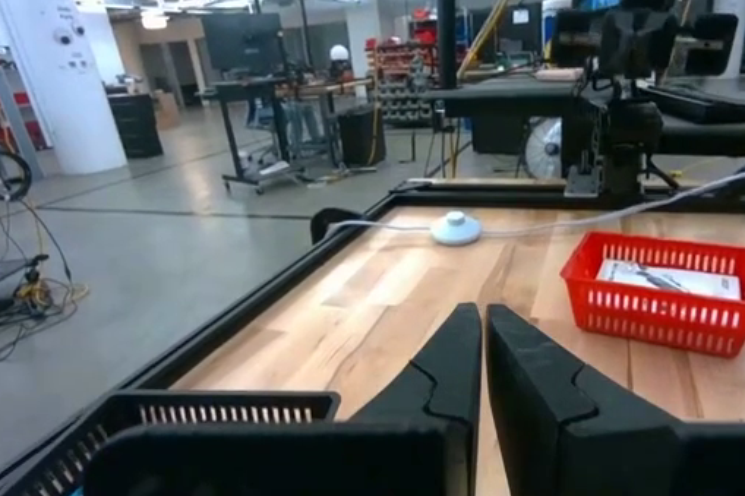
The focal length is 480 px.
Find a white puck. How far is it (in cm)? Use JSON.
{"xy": [453, 228], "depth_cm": 66.0}
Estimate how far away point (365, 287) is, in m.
0.561
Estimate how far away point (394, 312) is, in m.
0.506
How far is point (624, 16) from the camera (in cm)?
50.1
